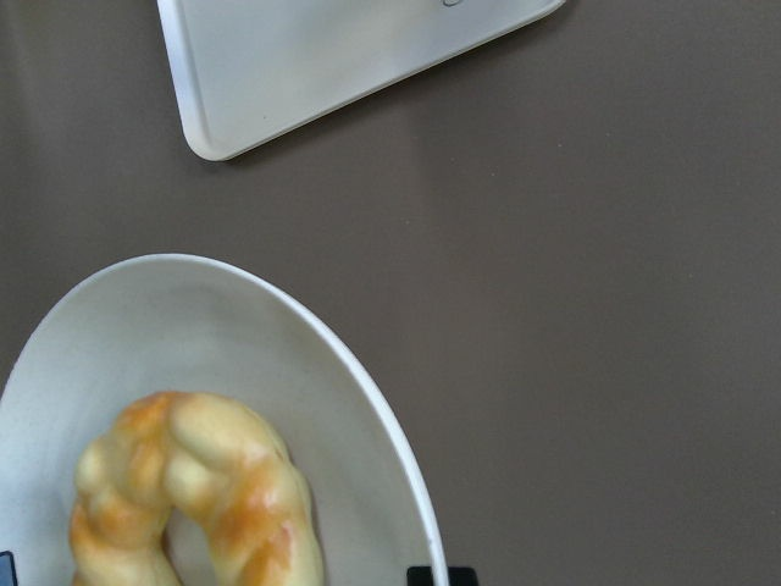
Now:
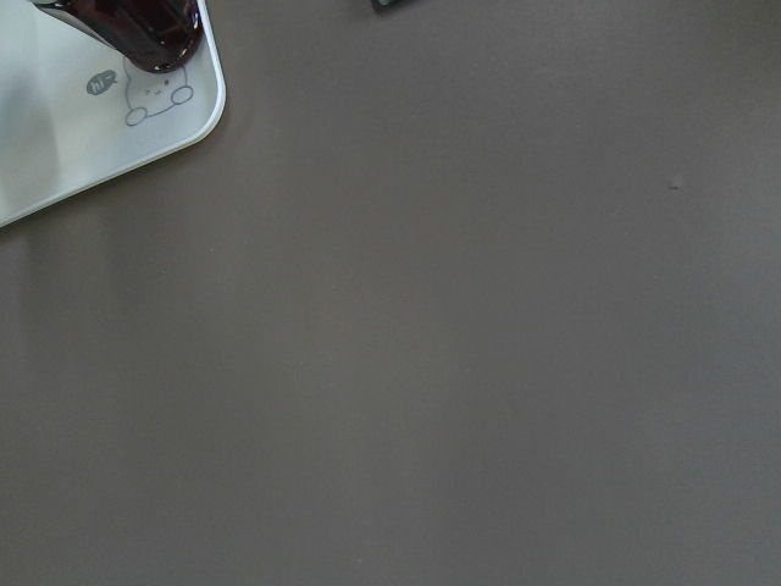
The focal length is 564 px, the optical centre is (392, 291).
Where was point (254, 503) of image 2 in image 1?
[611, 441]
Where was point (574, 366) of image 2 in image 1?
out of view
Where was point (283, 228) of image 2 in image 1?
[659, 117]
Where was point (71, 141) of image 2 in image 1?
[369, 30]
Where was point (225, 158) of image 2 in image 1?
[576, 36]
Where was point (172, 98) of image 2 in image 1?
out of view
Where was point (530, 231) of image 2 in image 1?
out of view
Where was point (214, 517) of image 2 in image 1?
[556, 454]
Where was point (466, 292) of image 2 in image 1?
out of view
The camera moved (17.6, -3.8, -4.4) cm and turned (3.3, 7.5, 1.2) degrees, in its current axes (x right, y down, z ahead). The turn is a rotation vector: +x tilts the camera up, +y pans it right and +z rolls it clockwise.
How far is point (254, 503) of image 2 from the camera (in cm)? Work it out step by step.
In image 1: (611, 441)
Lens distortion: small
With the camera's turn undone = (611, 441) rotated by (-3.3, -7.5, -1.2) degrees = (536, 466)
Parallax in x = 536 - 254 = 282 px
Pixels from centre = 536 - 392 = 144 px
Depth = (focal length · move right - pixels from centre · move ahead) / parallax = (564 · 17.6 - 144 · (-4.4)) / 282 = (9926.4 - (-633.6)) / 282 = 10560 / 282 = 37.4 cm
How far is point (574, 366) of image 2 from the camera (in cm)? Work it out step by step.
In image 1: out of view, so can't triangulate
Depth by eye ≈ 31.9 cm
